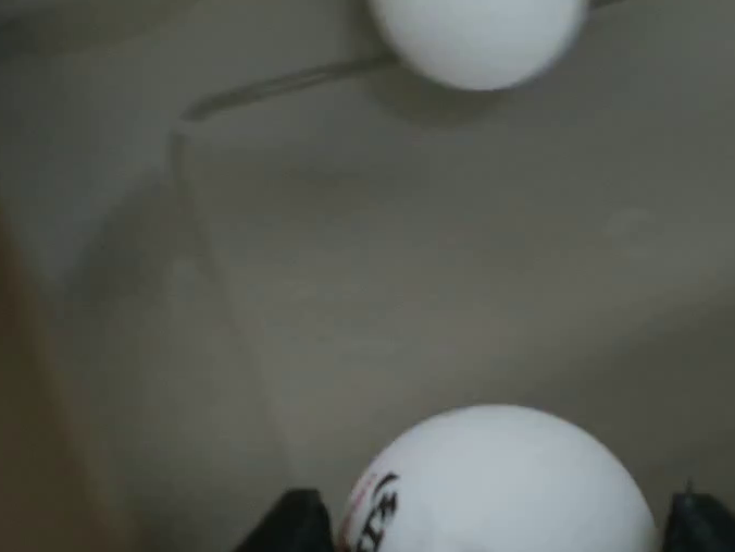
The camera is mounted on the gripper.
Operator: Compute the depth of the spot at (165, 400) in camera coordinates.
a) 19.4 cm
b) 34.1 cm
Robot: a
Operator: How far away from the viewer does the spot at (725, 400) sit?
a) 20.8 cm
b) 85.7 cm
c) 53.4 cm
d) 33.3 cm
Robot: a
Operator: Where along the depth axis is the spot at (413, 436), counting from the camera?
a) 6.7 cm
b) 11.4 cm
Robot: b
Operator: Using depth, how far is the spot at (413, 436) from the spot at (725, 400)?
a) 4.9 cm
b) 3.2 cm
c) 11.9 cm
d) 7.7 cm
Robot: c
Operator: What's the straight distance from the spot at (461, 41) over to the spot at (165, 400)?
a) 4.3 cm
b) 2.1 cm
c) 8.8 cm
Robot: c
Operator: Estimate the camera's range to the spot at (461, 41).
a) 4.3 cm
b) 8.8 cm
c) 18.1 cm
Robot: c
Operator: does the spot at (582, 143) sit further than 38 cm away from the lens
a) No
b) Yes
Robot: a
